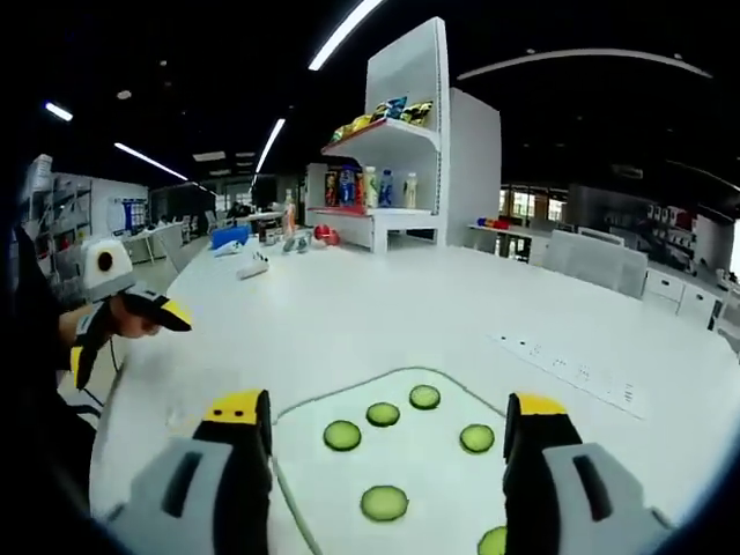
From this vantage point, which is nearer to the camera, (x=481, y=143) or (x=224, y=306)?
(x=224, y=306)

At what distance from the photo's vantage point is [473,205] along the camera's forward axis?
2.74 m

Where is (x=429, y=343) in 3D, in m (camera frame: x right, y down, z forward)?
(0.065, 0.093, 0.334)

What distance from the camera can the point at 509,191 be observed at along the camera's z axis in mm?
4910

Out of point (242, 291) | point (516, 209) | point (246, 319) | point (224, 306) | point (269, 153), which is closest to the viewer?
point (246, 319)

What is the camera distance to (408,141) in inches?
38.11

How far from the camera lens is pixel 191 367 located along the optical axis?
9.37 inches

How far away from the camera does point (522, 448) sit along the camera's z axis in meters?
0.06

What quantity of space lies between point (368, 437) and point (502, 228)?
2.56 meters

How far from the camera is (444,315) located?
426 millimetres

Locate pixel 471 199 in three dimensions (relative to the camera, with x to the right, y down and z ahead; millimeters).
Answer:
(1049, -955, 2694)

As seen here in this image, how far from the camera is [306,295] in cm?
50.2

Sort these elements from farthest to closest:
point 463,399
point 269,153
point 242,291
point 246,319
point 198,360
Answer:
point 269,153 > point 242,291 > point 246,319 > point 198,360 > point 463,399

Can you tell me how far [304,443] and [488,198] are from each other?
333.6 cm

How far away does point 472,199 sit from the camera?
2.70m

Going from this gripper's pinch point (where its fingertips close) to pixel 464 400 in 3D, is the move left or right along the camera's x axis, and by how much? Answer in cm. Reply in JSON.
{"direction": "right", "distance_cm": 7.1}

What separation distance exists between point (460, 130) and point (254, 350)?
118.43 inches

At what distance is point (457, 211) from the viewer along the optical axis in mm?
2586

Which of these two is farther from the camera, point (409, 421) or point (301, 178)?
point (301, 178)

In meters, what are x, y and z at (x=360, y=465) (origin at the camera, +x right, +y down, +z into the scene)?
(-0.018, 0.146, 0.149)

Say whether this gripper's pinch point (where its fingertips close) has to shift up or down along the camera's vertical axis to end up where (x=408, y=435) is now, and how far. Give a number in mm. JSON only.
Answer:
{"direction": "down", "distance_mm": 81}

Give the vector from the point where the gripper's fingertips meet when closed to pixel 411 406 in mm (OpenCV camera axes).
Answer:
(15, 70, 88)

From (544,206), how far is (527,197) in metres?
0.45

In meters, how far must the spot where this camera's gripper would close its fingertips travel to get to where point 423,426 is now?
0.10

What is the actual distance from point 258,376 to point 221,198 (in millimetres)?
7010

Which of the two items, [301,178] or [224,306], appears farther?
[301,178]

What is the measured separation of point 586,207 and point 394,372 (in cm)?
548.9
